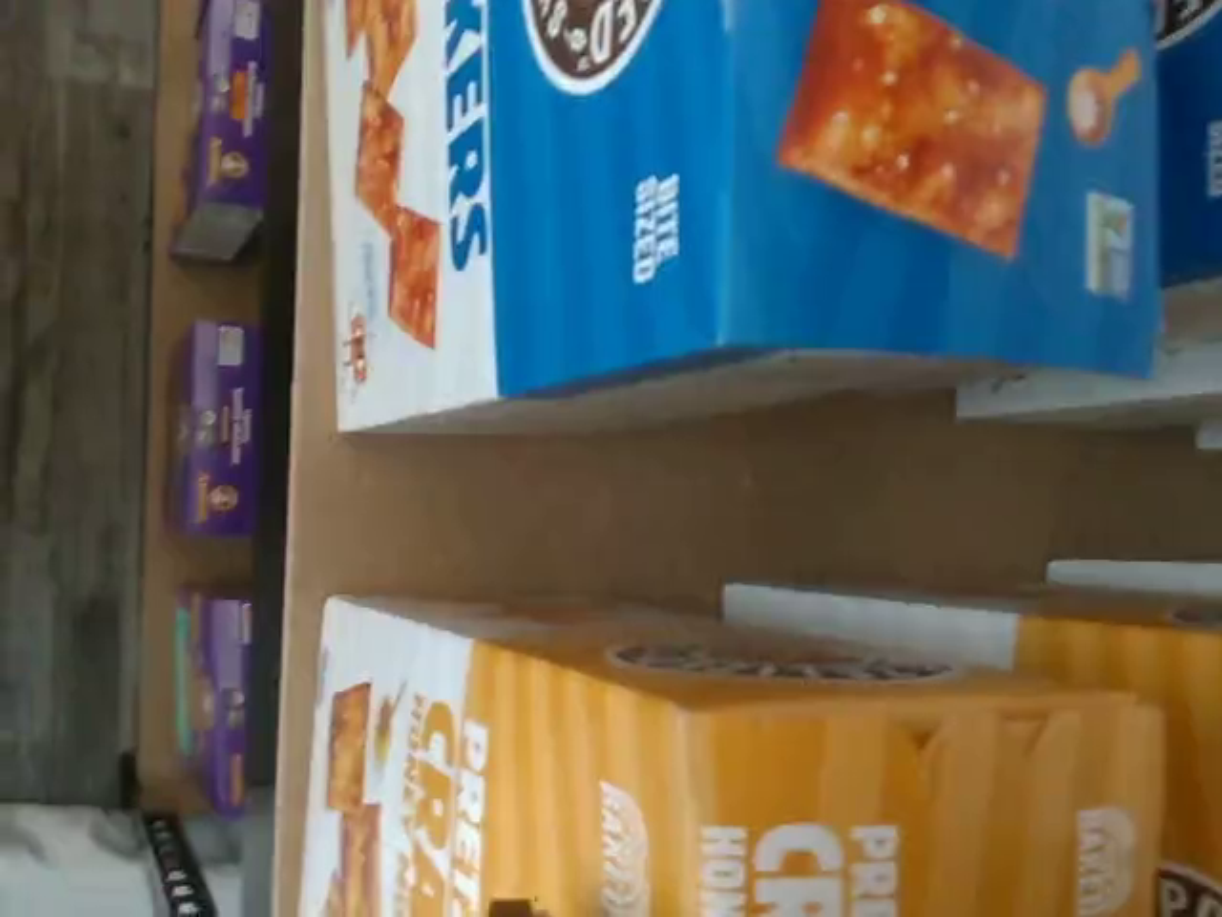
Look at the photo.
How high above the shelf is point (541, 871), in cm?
16.9 centimeters

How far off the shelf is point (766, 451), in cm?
0.0 centimeters

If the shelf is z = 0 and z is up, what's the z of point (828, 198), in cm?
21.6 centimeters

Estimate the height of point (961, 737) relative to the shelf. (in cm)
21.7 centimeters

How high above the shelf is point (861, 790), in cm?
21.7 centimeters

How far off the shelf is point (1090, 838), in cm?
21.6 centimeters

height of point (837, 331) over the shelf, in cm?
21.6 centimeters

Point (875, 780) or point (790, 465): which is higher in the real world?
Point (875, 780)

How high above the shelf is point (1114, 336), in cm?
21.6 centimeters

